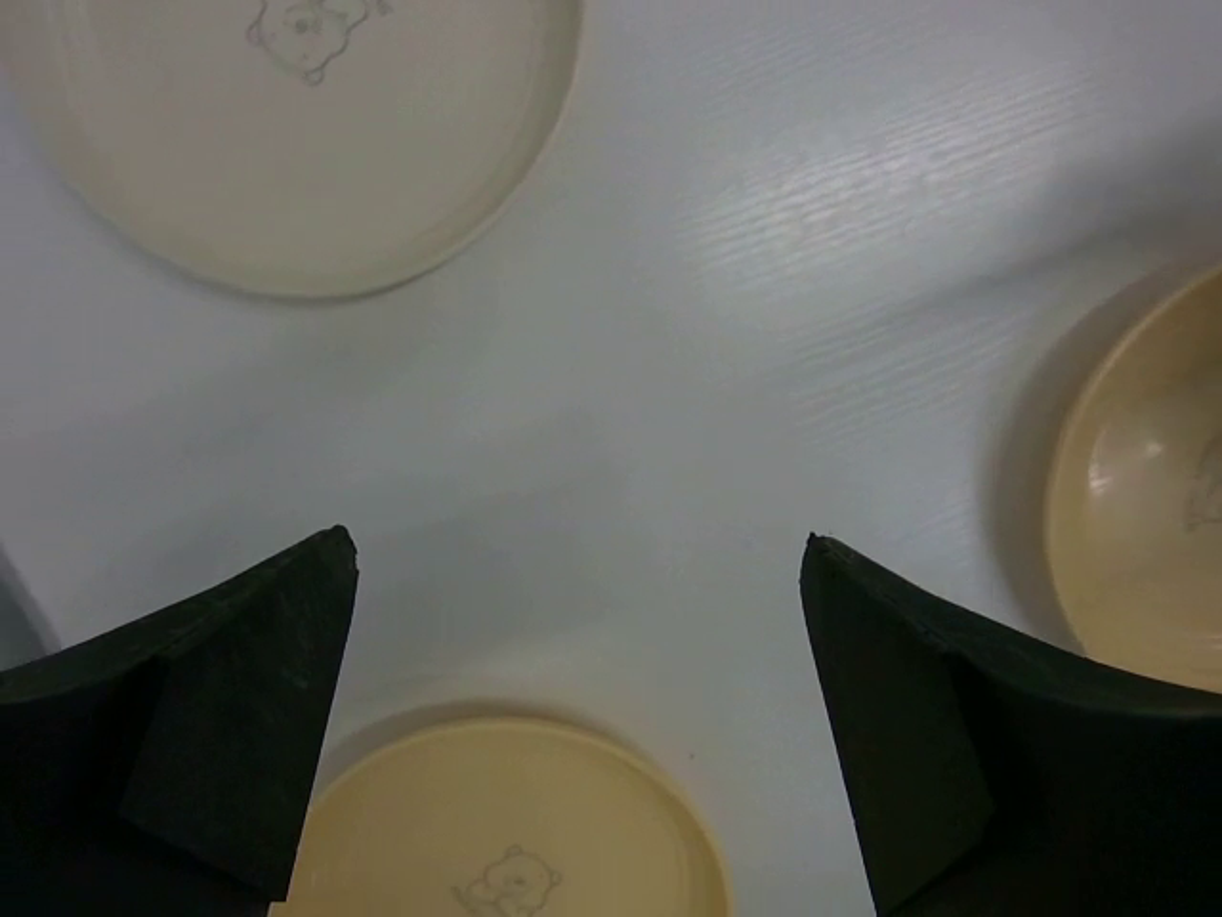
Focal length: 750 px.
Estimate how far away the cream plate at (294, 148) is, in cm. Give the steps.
True size ≈ 17.0 cm
Opposite edges: (48, 148), (541, 148)
Apparent size = 541 - 48 = 493 px
Distance from the camera = focal length × true size / apparent size = 750 × 17.0 / 493 = 25.9 cm
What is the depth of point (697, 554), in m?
0.310
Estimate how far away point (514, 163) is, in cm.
26.8
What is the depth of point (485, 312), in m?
0.287
